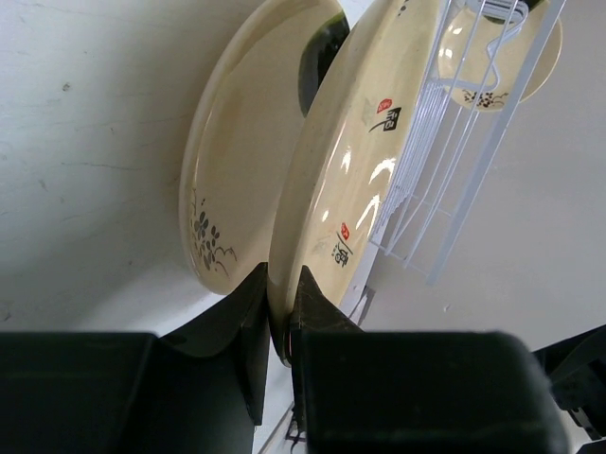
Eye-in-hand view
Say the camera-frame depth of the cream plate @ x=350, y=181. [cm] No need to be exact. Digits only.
20
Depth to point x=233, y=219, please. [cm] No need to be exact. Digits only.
18
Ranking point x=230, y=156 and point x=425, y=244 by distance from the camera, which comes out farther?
point x=425, y=244
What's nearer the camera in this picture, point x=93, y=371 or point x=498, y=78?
point x=93, y=371
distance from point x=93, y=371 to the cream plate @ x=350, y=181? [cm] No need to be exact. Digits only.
18
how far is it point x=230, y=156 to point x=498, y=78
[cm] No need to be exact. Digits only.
45
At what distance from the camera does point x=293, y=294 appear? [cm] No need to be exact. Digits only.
11
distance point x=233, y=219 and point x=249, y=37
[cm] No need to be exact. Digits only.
8
